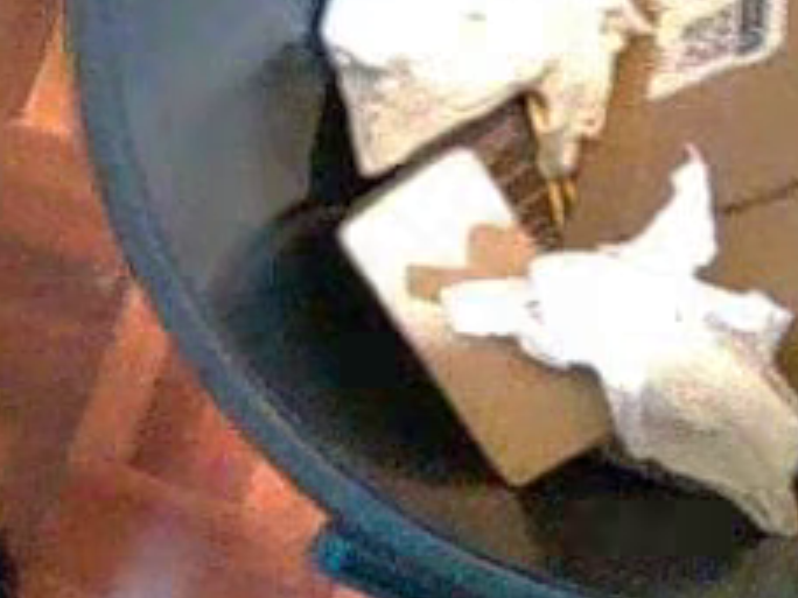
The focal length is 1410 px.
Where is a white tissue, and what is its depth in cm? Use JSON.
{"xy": [446, 22], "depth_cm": 46.0}
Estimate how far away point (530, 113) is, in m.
0.463
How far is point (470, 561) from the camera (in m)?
0.291
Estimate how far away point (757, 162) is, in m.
0.400
